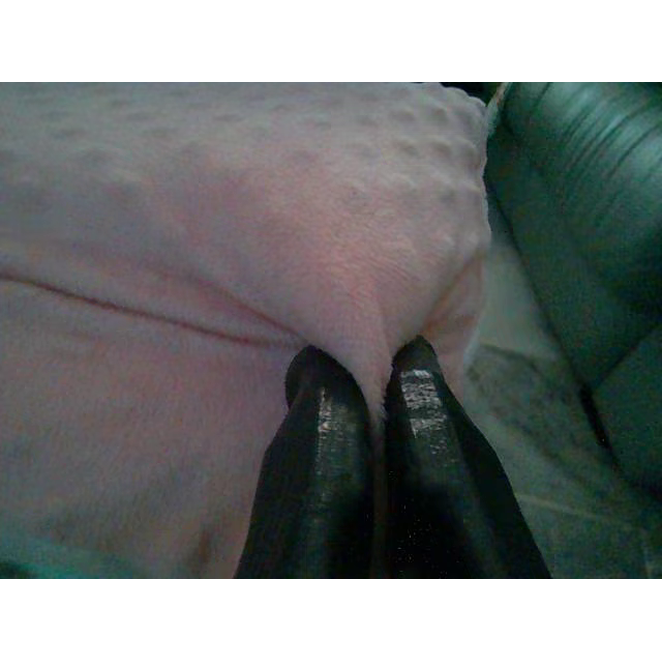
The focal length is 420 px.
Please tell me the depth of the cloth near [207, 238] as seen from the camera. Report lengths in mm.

about 99mm

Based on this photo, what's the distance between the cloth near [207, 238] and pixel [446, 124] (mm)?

about 106mm

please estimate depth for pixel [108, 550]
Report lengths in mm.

about 84mm

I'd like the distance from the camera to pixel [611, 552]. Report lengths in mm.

about 574mm

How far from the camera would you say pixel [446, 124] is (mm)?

about 155mm

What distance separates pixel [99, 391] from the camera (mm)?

about 99mm

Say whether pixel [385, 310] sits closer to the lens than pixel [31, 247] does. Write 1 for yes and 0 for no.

1

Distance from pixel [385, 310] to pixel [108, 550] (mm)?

about 73mm

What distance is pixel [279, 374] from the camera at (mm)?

about 99mm

